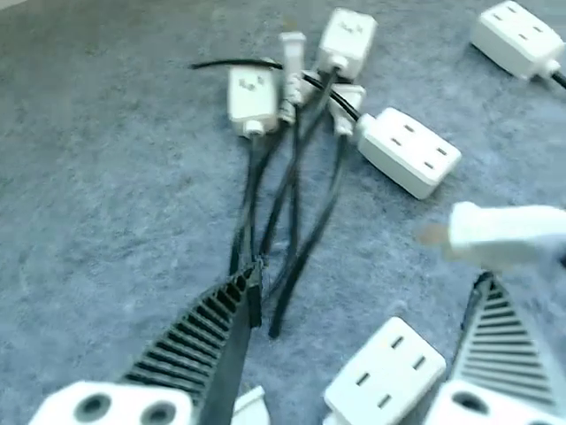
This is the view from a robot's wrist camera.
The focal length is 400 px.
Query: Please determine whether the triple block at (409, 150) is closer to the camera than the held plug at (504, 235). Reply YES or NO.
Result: NO
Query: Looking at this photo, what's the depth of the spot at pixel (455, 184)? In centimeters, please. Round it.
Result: Depth: 22 centimeters.
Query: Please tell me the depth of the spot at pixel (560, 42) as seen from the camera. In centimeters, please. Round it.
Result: Close to 23 centimeters.
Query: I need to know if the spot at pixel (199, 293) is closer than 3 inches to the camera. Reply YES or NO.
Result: NO
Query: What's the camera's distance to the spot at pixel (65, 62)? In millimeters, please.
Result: The depth is 298 millimeters.
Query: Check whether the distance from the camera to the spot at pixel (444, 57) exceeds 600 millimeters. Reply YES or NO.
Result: NO
